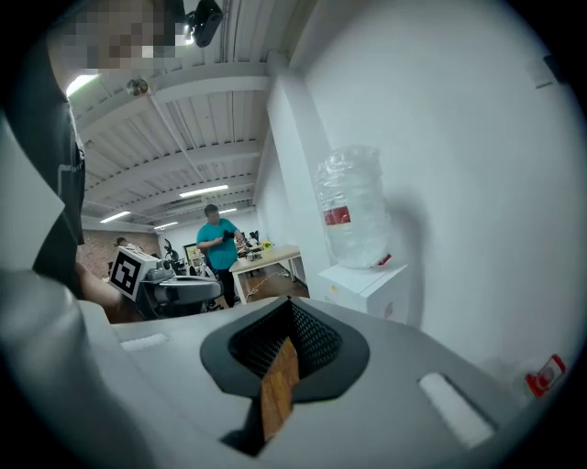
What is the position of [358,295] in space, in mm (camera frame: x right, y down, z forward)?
(209, 215, 404)

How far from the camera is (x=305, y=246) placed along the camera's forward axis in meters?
1.172

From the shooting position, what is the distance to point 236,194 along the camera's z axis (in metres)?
4.399

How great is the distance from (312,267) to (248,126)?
2.606 meters

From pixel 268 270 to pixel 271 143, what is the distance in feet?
9.013

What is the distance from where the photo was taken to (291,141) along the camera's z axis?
1024 mm

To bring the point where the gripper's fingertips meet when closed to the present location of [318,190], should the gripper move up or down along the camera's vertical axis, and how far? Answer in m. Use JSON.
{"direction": "up", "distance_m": 0.213}

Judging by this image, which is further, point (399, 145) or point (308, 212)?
point (308, 212)

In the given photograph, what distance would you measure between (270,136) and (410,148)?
7.087 ft

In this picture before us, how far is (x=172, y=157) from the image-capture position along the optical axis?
6.404 feet

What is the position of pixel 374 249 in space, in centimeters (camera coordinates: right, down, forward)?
(27.6, 6.9, 43.3)

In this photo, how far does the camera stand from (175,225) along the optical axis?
12.720ft

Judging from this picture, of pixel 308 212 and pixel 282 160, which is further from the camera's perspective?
pixel 282 160

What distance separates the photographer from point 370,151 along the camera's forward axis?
0.408m

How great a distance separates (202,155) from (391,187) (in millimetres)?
3013

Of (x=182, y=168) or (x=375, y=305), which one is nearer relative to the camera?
(x=375, y=305)

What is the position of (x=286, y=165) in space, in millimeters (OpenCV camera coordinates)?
(-66, -590, 1204)

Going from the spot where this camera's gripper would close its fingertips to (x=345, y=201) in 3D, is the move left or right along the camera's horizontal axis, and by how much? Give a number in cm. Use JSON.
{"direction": "right", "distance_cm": 18.1}

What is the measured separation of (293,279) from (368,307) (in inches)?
83.03

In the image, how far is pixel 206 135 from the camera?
196.3 centimetres

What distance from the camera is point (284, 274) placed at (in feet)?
9.181

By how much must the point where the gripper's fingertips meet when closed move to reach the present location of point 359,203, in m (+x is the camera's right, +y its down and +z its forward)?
(0.225, -0.138, 0.322)

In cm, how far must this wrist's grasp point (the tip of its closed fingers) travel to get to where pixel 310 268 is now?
112.0

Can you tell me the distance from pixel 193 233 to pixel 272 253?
3.714 m

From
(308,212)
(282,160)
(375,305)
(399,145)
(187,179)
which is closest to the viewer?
(375,305)

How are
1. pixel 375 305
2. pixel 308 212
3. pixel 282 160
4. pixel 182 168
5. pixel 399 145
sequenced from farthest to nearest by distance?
pixel 182 168
pixel 282 160
pixel 308 212
pixel 399 145
pixel 375 305

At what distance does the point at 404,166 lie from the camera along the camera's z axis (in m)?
0.531
